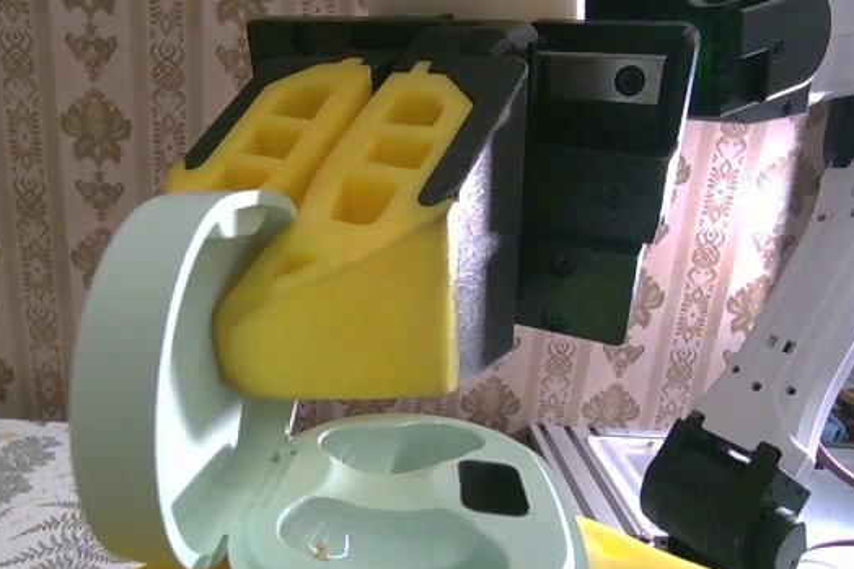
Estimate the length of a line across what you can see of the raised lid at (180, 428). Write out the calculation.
Actual span ≈ 3.9 cm
Edge pixels: (178, 566), (185, 193)
Span in pixels = √((185 - 178)² + (566 - 193)²) = 373 px
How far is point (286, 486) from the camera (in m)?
0.078
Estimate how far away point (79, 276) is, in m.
0.663
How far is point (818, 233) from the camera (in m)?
0.385
